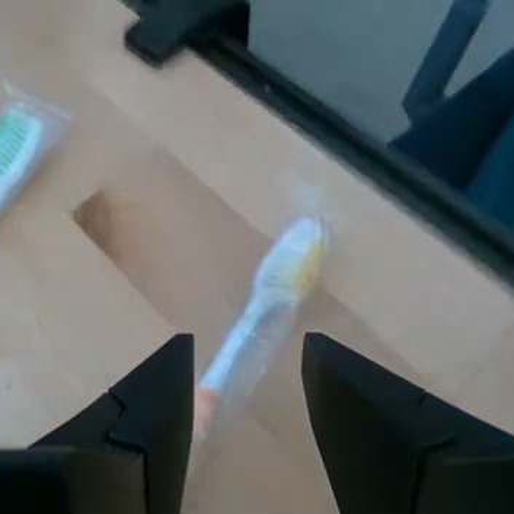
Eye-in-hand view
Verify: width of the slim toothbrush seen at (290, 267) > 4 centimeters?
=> no
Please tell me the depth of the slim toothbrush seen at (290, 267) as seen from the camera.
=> Looks like 0.157 meters.
